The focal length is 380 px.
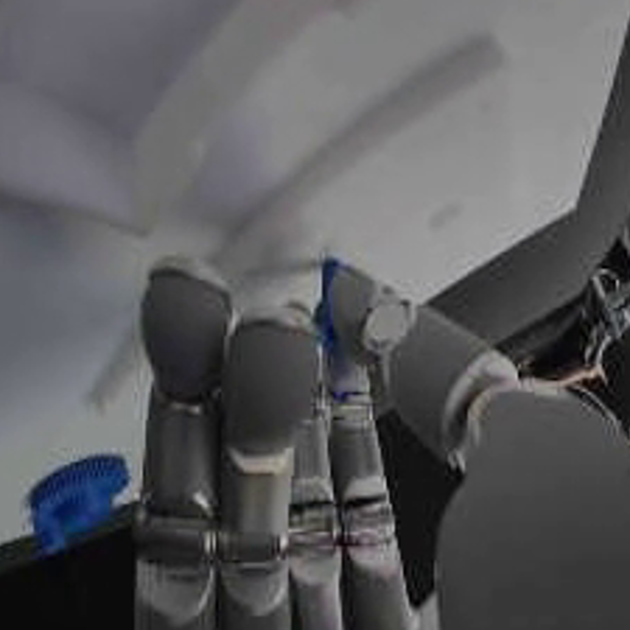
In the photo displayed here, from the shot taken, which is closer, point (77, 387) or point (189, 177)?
point (189, 177)

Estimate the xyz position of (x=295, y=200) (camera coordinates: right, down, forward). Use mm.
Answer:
(-6, -27, 114)

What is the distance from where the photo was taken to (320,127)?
97 millimetres

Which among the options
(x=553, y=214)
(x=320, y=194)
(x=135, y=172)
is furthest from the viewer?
(x=553, y=214)

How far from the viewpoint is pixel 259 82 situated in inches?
3.14

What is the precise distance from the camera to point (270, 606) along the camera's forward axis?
0.08 meters

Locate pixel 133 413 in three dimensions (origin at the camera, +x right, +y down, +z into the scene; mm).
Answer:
(-93, 34, 180)

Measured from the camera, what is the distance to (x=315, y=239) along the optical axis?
0.13 meters

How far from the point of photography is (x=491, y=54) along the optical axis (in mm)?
93

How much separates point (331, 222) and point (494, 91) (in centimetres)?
6.2

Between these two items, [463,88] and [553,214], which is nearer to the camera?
[463,88]

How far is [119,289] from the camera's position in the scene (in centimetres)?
11.2

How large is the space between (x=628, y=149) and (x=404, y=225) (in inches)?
5.90

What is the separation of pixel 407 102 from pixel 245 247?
0.194 ft

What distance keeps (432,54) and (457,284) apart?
194 millimetres

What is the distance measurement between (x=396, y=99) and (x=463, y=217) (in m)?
0.08

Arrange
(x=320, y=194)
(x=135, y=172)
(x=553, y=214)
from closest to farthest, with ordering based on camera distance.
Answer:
(x=135, y=172)
(x=320, y=194)
(x=553, y=214)

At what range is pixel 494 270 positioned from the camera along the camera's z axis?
0.27 metres

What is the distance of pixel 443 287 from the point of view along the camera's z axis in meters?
0.24

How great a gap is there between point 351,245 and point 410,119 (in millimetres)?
49

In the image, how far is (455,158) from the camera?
0.412 ft

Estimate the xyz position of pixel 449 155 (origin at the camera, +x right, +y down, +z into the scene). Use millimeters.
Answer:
(43, -46, 123)
